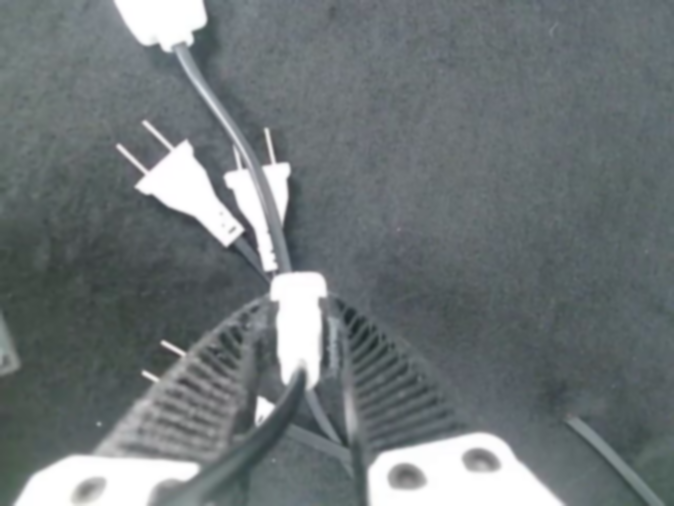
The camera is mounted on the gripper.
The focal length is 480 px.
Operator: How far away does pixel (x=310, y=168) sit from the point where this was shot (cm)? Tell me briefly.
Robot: Around 19 centimeters.
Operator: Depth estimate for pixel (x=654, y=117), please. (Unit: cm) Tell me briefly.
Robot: The camera is 20 centimeters from pixel (x=654, y=117).
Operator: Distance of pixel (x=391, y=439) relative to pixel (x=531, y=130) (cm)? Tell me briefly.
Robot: 16 centimeters
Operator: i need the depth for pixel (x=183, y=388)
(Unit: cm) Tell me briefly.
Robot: 9 centimeters from the camera.
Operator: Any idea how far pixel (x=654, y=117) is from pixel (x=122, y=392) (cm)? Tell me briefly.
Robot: Approximately 24 centimeters.
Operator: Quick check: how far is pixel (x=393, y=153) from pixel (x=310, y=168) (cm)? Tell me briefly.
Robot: About 3 centimeters, straight-line.
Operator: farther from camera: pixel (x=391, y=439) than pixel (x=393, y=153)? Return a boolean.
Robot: False
